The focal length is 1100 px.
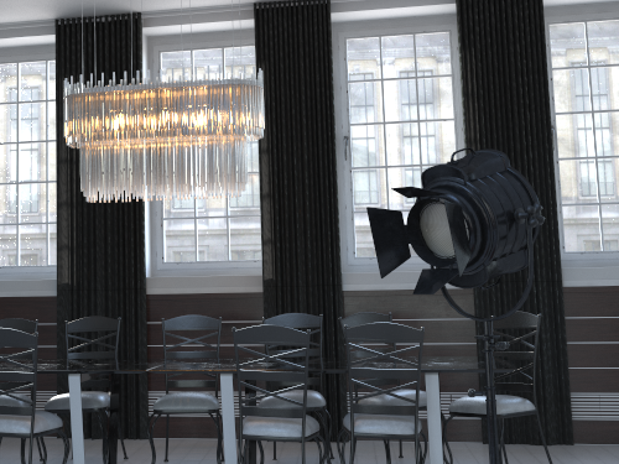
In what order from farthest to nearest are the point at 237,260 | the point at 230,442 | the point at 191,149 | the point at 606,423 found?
the point at 237,260, the point at 606,423, the point at 191,149, the point at 230,442

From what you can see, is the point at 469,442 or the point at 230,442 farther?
the point at 469,442

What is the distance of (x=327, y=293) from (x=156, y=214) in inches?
63.2

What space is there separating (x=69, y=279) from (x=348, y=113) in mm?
2551

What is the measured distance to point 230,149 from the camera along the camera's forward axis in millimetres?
6535

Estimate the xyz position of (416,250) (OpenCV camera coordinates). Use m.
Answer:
(0.31, 0.05, 3.29)

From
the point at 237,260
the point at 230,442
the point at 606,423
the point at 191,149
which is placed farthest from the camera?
the point at 237,260

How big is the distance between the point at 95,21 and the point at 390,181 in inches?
105

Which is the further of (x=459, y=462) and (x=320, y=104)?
(x=320, y=104)

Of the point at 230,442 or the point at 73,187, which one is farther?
the point at 73,187

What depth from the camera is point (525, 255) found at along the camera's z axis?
3381 mm

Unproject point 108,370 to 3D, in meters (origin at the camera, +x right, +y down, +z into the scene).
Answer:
(-1.14, 0.78, 6.24)

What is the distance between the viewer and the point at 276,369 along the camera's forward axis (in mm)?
6151

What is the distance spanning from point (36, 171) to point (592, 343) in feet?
14.9

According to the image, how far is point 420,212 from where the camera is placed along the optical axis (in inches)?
129

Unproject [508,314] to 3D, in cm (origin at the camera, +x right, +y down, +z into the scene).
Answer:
(57, 23, 330)

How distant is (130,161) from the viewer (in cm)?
656

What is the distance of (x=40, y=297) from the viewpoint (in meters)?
8.64

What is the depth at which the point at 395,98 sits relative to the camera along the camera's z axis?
8.68 metres

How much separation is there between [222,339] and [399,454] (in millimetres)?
1613

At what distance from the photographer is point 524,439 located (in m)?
8.09

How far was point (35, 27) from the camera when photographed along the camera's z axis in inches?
344

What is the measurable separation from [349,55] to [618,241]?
8.02 ft
